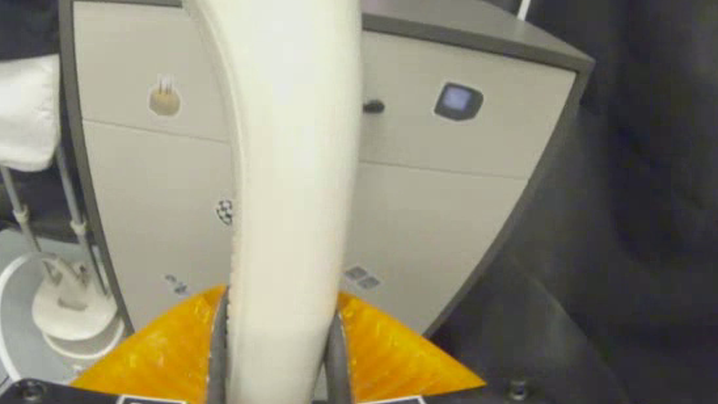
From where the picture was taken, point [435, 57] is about 0.36 m away.
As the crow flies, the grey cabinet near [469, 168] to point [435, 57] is 0.15 m.
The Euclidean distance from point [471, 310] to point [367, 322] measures 1.09 m.
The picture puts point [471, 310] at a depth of 1.12 m.
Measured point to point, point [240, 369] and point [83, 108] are 0.40 m apart.
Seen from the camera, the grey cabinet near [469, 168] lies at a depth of 0.45 m.
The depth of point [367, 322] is 0.13 m.
